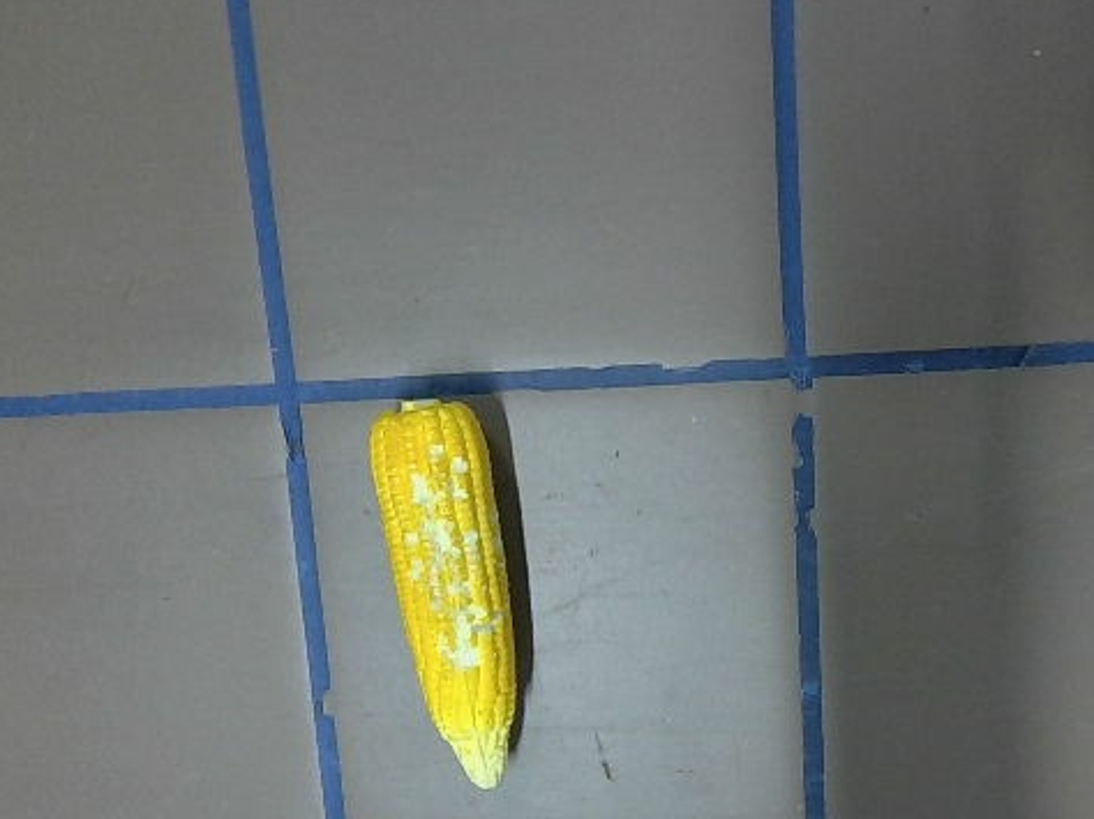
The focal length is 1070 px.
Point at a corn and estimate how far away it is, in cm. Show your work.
Location: (428, 451)
Edge pixels: (420, 402), (484, 786)
Span in the image = sqrt((484 - 420)^2 + (786 - 402)^2) = 389 px
Physical span: about 18.0 cm
Depth = focal length * physical span / span in the image = 1070 * 18.0 / 389 = 49.5 cm
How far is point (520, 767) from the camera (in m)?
0.527
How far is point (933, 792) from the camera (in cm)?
52.3
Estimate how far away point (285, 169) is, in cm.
47.8
